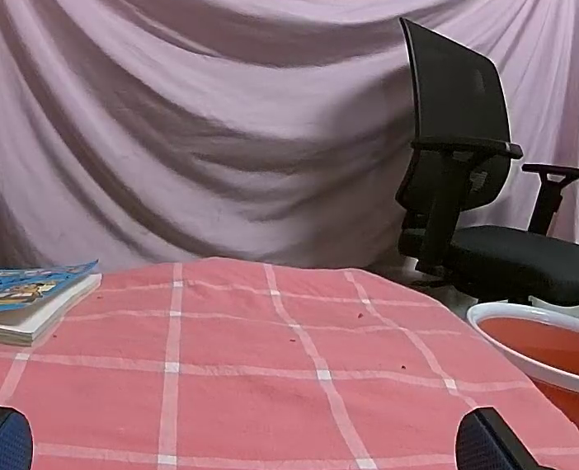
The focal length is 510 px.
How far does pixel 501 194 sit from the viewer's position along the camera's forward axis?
4.677 ft

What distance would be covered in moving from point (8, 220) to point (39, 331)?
89.9 cm

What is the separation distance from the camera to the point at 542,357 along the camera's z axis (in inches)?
26.39

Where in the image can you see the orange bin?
[567,373]

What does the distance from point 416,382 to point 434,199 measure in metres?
0.666

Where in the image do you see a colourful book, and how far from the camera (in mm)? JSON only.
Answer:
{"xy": [1, 302], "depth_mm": 385}

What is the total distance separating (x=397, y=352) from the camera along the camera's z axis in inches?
16.53

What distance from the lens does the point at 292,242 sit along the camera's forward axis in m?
1.340

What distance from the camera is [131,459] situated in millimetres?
234

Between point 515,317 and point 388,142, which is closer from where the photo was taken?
point 515,317

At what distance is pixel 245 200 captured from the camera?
129.2 centimetres

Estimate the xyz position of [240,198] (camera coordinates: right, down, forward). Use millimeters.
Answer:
(-124, -94, 1287)

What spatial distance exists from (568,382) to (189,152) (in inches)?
39.68

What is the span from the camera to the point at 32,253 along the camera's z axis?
44.57 inches

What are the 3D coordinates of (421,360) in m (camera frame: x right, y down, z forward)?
(0.113, 0.105, 0.412)

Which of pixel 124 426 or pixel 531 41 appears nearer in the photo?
pixel 124 426

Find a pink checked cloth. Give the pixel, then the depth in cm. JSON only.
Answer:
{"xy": [220, 439], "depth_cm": 26.6}

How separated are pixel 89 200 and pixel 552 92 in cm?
139.5

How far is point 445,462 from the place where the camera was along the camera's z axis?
0.264 m

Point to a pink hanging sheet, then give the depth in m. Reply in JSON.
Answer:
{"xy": [261, 109], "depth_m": 1.247}

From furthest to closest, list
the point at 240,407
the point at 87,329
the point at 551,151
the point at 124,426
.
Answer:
the point at 551,151, the point at 87,329, the point at 240,407, the point at 124,426
